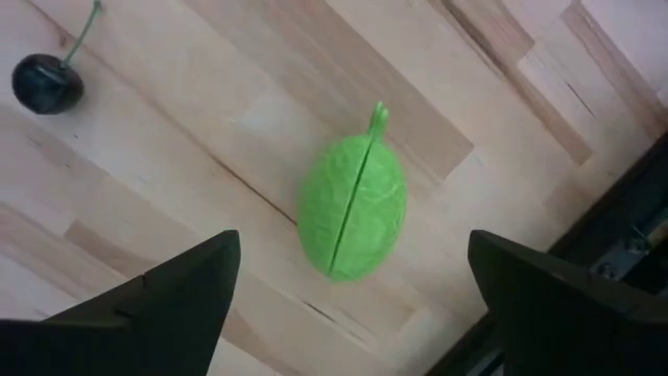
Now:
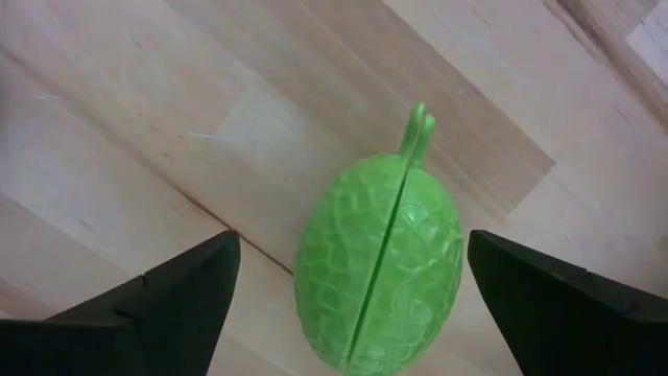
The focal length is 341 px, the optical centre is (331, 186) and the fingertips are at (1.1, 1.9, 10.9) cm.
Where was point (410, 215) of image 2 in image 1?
[373, 167]
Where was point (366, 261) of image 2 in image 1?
[345, 194]
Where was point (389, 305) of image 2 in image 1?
[359, 222]
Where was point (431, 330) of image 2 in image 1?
[385, 241]
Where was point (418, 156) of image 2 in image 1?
[378, 135]
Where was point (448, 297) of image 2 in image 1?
[396, 221]
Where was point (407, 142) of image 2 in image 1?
[371, 126]
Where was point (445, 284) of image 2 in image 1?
[394, 212]
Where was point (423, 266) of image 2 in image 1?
[380, 198]
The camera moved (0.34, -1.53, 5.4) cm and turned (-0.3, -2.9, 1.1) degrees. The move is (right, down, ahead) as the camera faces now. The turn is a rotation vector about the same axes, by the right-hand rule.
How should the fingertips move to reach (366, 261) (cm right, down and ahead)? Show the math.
Same point in image 1: (345, 194)
Lens distortion: small
With the camera's turn undone = (345, 194) rotated by (0.3, 2.9, -1.1) degrees = (362, 192)
Shift in y = 192 - 261 = -69 px
Pixels from centre = 192 - 186 = 6 px
Depth = (focal length * move down - pixels from centre * move ahead) / shift = (341 * (-1.53) - 6 * 5.4) / (-69) = (-521.73 - 32.4) / (-69) = -554.13 / (-69) = 8.0 cm
Right of the camera = (x - centre x) * depth / focal length = (366 - 331) * 8.0 / 341 = 0.8 cm
Down from the camera = (y - centre y) * depth / focal length = (261 - 186) * 8.0 / 341 = 1.8 cm
From the fingertips = (right, down, depth) - fingertips = (0.8, 1.8, 8.0) - (1.1, 1.9, 10.9) = (-0.3, -0.1, -2.9) cm
If I closed now, would that point be between the fingertips? maybe
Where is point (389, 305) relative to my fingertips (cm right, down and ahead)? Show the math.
Same point in image 1: (359, 222)
Lens distortion: small
With the camera's turn undone = (359, 222) rotated by (0.3, 2.9, -1.1) degrees = (377, 220)
Shift in y = 220 - 305 = -85 px
Pixels from centre = 220 - 186 = 34 px
Depth = (focal length * move down - pixels from centre * move ahead) / shift = (341 * (-1.53) - 34 * 5.4) / (-85) = (-521.73 - 183.6) / (-85) = -705.33 / (-85) = 8.3 cm
Right of the camera = (x - centre x) * depth / focal length = (389 - 331) * 8.3 / 341 = 1.4 cm
Down from the camera = (y - centre y) * depth / focal length = (305 - 186) * 8.3 / 341 = 2.9 cm
From the fingertips = (right, down, depth) - fingertips = (1.4, 2.9, 8.3) - (1.1, 1.9, 10.9) = (0.3, 1.0, -2.6) cm
If I closed now, would that point be between the fingertips? maybe
